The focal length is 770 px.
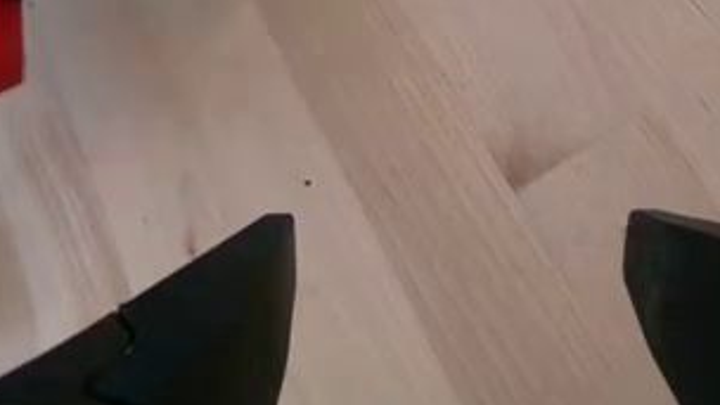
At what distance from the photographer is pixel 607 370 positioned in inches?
8.69

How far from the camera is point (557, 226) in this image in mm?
231

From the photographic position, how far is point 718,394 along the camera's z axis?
8.4 cm

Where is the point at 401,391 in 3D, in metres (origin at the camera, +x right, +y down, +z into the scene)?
(0.013, 0.058, 0.246)

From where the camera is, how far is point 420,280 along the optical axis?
24.8 centimetres

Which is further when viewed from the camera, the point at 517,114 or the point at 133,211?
the point at 133,211

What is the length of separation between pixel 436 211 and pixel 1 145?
200 millimetres

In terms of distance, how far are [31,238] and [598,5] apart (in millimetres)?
237

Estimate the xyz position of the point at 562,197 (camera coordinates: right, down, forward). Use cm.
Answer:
(6.1, -0.2, 23.2)

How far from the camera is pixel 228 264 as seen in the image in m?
0.089

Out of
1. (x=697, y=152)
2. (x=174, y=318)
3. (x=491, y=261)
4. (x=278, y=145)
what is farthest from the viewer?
(x=278, y=145)

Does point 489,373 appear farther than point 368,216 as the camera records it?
No

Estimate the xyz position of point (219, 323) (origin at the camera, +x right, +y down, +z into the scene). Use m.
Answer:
(-0.013, 0.011, 0.077)

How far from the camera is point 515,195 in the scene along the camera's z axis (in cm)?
23.8

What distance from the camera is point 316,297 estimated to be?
0.263 metres

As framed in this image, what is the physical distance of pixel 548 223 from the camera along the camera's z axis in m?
0.233

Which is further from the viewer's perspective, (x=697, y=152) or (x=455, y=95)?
(x=455, y=95)

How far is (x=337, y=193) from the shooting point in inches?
10.41

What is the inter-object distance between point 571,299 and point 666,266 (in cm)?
13.8

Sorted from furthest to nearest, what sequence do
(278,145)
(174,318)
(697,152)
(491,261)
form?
(278,145) → (491,261) → (697,152) → (174,318)

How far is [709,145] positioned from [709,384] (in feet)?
0.486

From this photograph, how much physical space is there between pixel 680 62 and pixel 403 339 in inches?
4.71

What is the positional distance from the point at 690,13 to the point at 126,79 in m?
0.213
